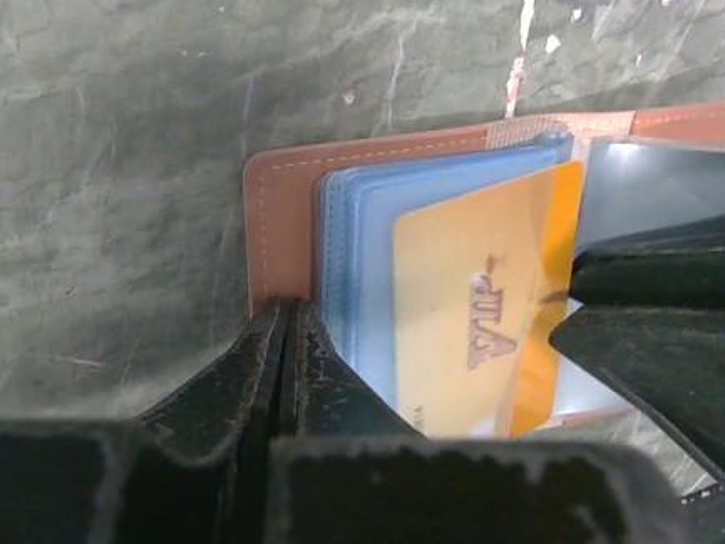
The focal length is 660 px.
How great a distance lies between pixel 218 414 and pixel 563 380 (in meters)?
0.136

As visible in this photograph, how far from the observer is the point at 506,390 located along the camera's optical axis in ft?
0.607

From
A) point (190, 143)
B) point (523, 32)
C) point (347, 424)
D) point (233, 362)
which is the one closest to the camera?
point (347, 424)

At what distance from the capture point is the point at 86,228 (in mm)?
125

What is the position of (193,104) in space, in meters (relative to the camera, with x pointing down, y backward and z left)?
(-0.032, -0.123, 0.033)

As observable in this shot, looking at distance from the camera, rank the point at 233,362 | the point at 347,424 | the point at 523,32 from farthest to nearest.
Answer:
the point at 523,32, the point at 233,362, the point at 347,424

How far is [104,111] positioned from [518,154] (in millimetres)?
91

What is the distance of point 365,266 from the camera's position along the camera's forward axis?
0.146 metres

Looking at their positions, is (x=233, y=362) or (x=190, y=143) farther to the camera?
(x=190, y=143)

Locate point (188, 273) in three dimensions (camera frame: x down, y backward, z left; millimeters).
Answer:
(0, -139, 38)

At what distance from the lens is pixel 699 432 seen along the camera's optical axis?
0.159m

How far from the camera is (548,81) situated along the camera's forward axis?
0.526ft

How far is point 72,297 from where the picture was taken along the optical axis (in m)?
0.130

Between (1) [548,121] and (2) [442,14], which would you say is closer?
(2) [442,14]

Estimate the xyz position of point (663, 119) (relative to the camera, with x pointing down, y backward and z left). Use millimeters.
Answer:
(-42, -183, -83)

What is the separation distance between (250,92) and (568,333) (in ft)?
0.304

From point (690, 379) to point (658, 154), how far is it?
60 millimetres

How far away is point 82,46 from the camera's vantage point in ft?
0.358

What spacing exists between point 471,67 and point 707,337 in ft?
0.252

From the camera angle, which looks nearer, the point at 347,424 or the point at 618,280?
the point at 347,424

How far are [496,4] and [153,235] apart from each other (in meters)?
0.090

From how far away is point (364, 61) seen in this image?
0.444 ft

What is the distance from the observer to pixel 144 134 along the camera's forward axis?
0.398 feet
